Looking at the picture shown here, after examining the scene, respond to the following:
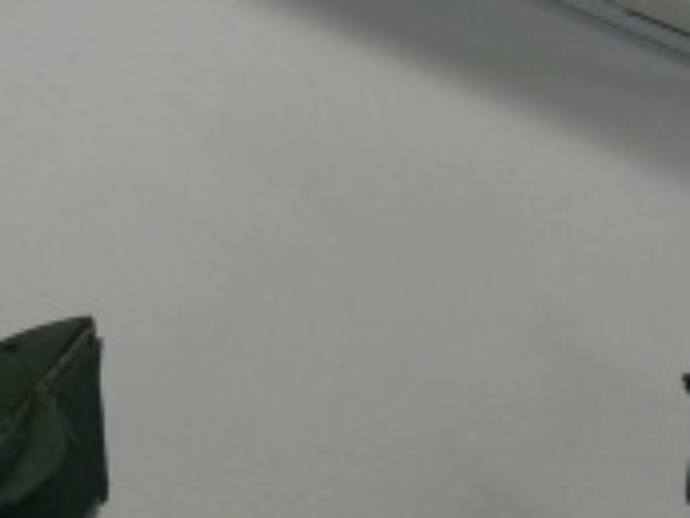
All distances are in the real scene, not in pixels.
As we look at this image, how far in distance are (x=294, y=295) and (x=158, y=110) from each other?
69 millimetres

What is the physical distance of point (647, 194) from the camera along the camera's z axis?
0.215m

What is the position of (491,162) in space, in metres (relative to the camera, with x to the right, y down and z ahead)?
(0.036, -0.024, 0.221)

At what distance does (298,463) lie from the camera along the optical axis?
0.175 meters

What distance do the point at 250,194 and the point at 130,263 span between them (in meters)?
0.034

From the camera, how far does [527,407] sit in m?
0.183

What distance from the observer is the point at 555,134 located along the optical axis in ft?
0.744

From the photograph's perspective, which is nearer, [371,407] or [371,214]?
[371,407]

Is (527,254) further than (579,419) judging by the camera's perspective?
Yes

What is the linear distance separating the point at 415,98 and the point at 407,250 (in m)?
0.049

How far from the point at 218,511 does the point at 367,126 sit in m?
0.107

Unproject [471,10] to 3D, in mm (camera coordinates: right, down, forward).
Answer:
(36, -70, 254)

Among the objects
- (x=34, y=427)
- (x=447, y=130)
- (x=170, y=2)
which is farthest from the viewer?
(x=170, y=2)

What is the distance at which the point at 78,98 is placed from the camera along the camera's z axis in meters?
0.234

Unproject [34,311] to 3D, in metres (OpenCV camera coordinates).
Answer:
(-0.071, 0.012, 0.196)

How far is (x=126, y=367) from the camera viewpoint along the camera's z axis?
187 millimetres

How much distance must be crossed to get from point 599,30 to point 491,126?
4.8cm

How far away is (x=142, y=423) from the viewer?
180 millimetres

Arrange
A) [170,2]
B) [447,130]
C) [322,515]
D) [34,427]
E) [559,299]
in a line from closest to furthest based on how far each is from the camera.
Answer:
[34,427] → [322,515] → [559,299] → [447,130] → [170,2]

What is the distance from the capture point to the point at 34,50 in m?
0.244

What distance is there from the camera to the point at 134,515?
0.168 m

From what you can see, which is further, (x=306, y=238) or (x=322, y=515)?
(x=306, y=238)
